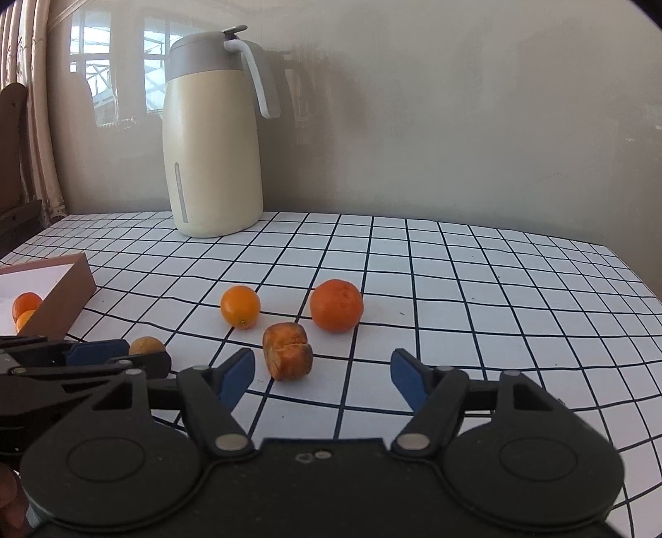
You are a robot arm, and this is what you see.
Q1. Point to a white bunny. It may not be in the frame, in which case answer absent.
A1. absent

Q2. What distance separates the yellow-orange fruit at column 240, row 307 from the camera? Use a full sentence. It may not be in the frame, in which case answer absent.
A2. The yellow-orange fruit at column 240, row 307 is at a depth of 226 mm.

Q3. What is the depth value of point column 228, row 158? Use a full sentence.
A3. The camera sees point column 228, row 158 at a depth of 347 mm.

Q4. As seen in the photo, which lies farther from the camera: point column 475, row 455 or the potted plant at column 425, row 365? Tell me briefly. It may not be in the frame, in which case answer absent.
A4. absent

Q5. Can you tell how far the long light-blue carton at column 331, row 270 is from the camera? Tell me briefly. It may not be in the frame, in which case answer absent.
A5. absent

Q6. Of point column 359, row 377 and point column 394, row 147, which lies nearer to the camera? Use a full sentence.
A6. Between point column 359, row 377 and point column 394, row 147, the one closer to the camera is point column 359, row 377.

